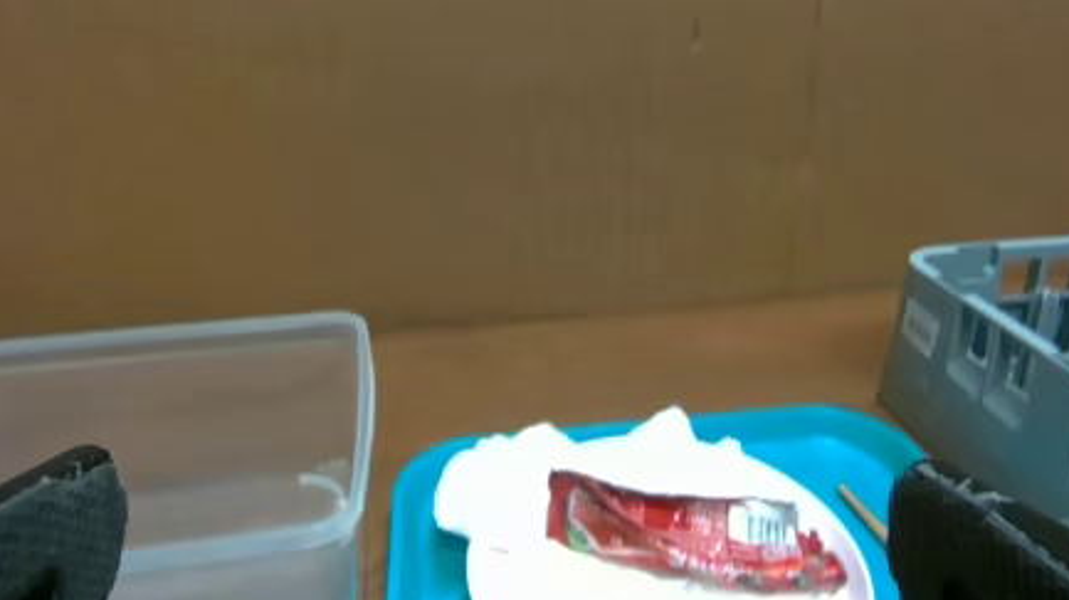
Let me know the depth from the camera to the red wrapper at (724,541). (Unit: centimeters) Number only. 37.0
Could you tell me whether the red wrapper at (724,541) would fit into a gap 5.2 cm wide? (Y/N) Y.
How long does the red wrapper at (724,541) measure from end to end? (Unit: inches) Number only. 5.2
